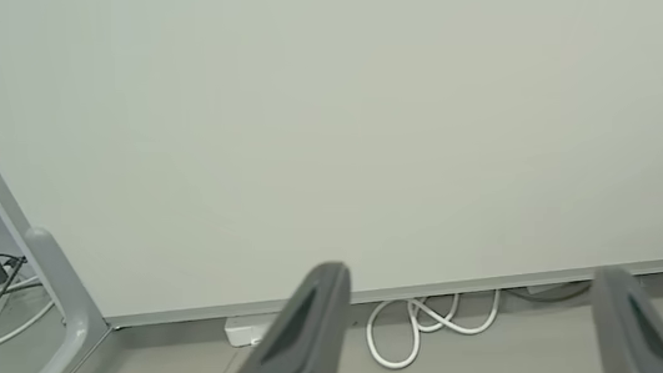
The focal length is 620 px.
the point at (162, 46) depth	0.785 m
3D distance between the point at (405, 10) and the point at (4, 81)	0.508 m
depth reading for the point at (4, 81)	0.864 m
straight-line distance the point at (470, 18) to the point at (281, 76)	0.231 m
farther from viewpoint the point at (604, 188) vs the point at (535, 316)	the point at (535, 316)
the point at (405, 10) depth (from camera)	0.686 m
line length the point at (604, 188) to the point at (162, 46)	0.550 m
the point at (470, 18) depth	0.669 m
